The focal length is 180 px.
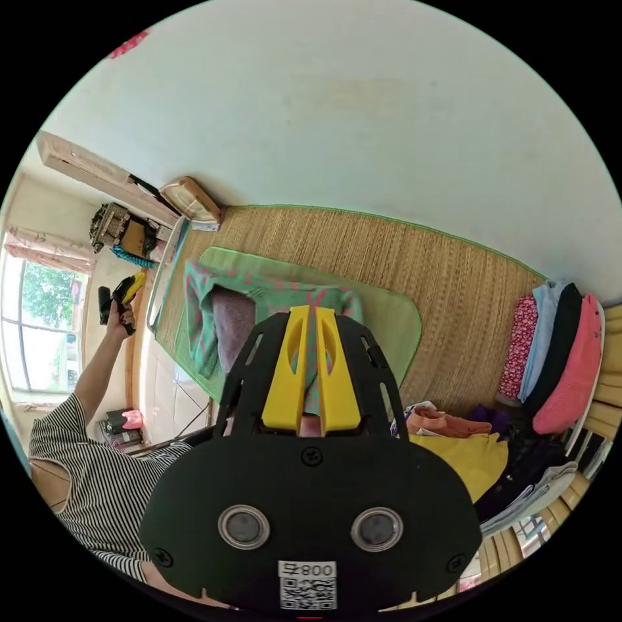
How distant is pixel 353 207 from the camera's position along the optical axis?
1.899 ft

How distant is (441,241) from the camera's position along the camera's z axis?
48.1cm

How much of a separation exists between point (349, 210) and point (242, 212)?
53.2 centimetres

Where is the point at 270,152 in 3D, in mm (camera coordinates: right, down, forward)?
(-122, -469, 420)

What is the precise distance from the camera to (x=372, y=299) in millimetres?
547

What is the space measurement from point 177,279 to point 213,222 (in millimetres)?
425

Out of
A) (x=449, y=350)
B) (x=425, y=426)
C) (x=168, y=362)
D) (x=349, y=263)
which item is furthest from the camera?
(x=168, y=362)

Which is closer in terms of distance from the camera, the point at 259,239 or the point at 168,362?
the point at 259,239

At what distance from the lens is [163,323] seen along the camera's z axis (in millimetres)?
970

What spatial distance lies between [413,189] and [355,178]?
16.5 cm

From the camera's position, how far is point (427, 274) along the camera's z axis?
495 millimetres

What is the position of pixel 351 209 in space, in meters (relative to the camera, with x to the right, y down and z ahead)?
(0.143, -0.364, 0.596)

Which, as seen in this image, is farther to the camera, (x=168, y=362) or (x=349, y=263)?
(x=168, y=362)

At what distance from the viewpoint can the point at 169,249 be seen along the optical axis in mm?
946

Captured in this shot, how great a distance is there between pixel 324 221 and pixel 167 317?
107.5 centimetres

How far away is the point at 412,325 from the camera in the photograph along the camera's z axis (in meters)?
0.494

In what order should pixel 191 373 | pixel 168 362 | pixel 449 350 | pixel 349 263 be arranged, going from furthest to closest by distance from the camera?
pixel 168 362
pixel 191 373
pixel 349 263
pixel 449 350

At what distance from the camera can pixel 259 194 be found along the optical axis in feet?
2.196

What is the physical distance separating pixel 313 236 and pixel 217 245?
1.754 feet

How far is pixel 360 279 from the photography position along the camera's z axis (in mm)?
568

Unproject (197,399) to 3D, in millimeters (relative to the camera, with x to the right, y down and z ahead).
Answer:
(-1137, 874, 1502)

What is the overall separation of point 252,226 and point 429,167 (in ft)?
2.353

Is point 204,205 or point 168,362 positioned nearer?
point 204,205
